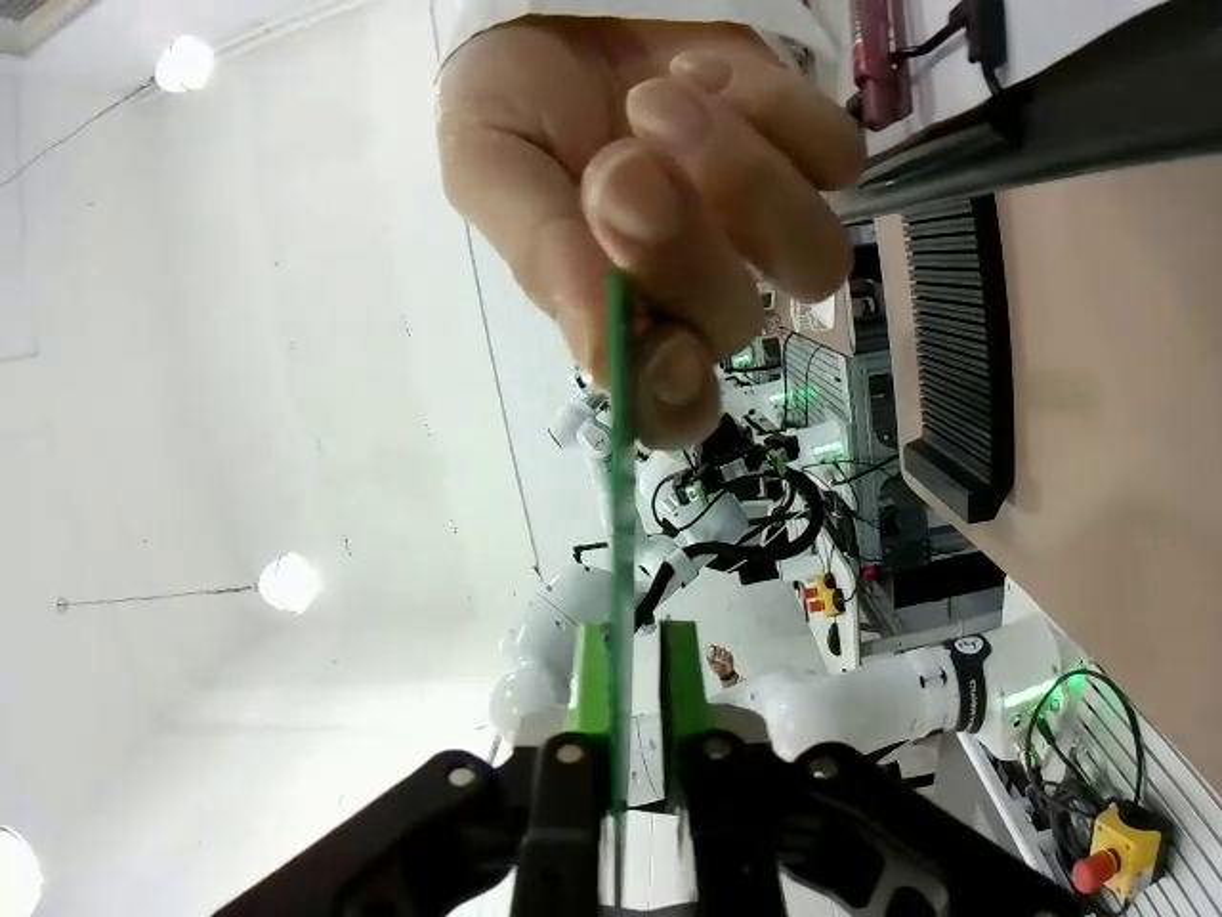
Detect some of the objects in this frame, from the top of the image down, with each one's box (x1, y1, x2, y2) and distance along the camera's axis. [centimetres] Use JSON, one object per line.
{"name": "round light bulb", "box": [155, 36, 216, 94], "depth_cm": 250.2}
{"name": "black slotted rack", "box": [903, 195, 1014, 523], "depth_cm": 60.5}
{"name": "round light bulb", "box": [256, 552, 323, 615], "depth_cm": 546.5}

